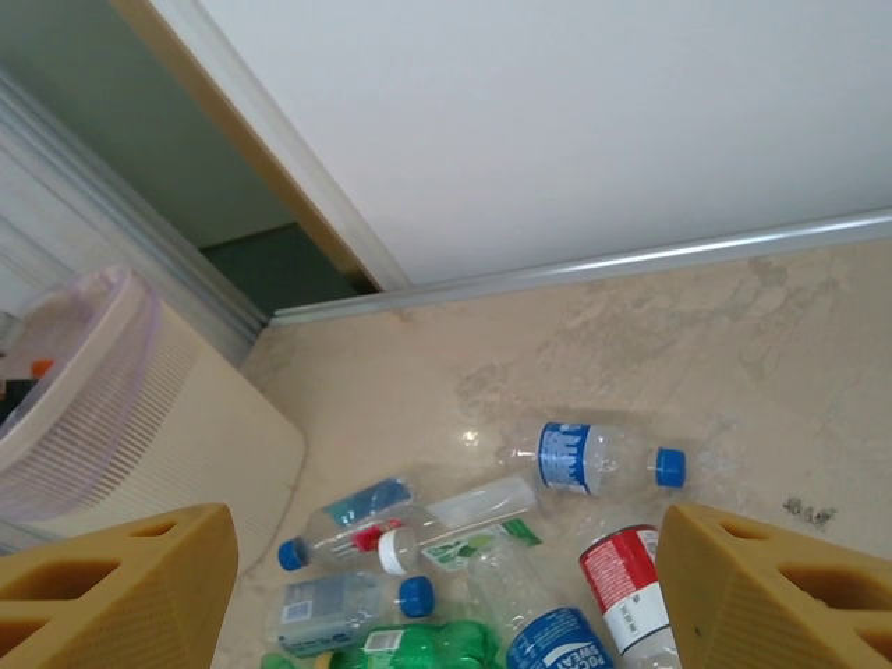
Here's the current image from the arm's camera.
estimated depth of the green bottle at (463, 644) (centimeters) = 40.4
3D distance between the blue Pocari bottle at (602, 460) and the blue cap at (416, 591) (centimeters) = 19.2
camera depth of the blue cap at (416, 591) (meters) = 0.463
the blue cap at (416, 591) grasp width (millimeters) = 30
